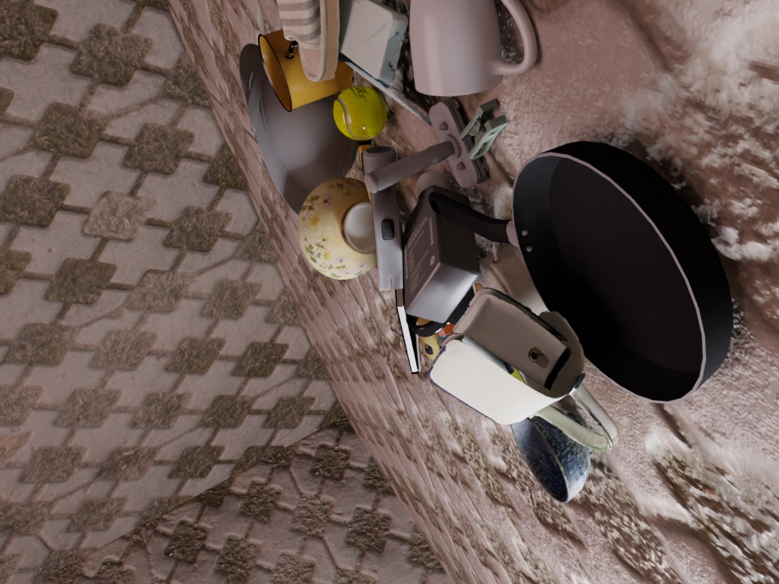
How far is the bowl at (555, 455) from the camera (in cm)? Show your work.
Edges: (512, 424), (579, 492)
Physical size ~ 10.6 cm
Size in the image = sqrt((579 - 512)**2 + (492 - 424)**2) = 95 px
Focal length ~ 740 px
Distance from the camera = focal length * physical size / size in the image = 740 * 10.6 / 95 = 82.6 cm
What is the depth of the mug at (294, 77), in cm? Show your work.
Edges: (275, 95), (350, 67)
Physical size ~ 10.2 cm
Size in the image = sqrt((350 - 275)**2 + (95 - 67)**2) = 80 px
Distance from the camera = focal length * physical size / size in the image = 740 * 10.2 / 80 = 94.3 cm
